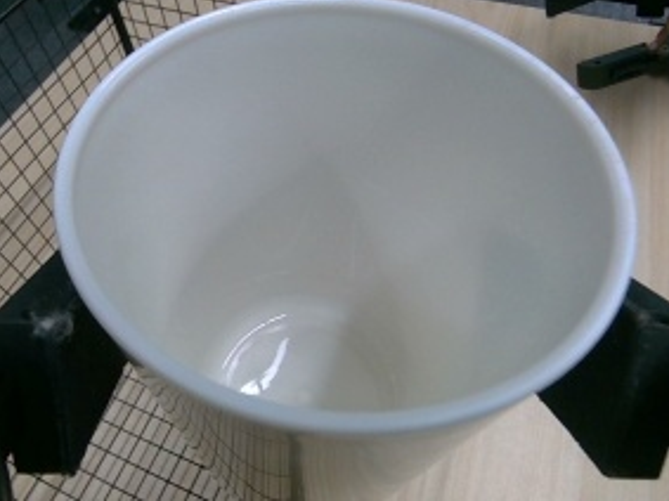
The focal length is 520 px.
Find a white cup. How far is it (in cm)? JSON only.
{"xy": [346, 228], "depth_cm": 11.2}
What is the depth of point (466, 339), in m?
0.09
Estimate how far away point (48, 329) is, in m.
0.06
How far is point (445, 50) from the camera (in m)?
0.07
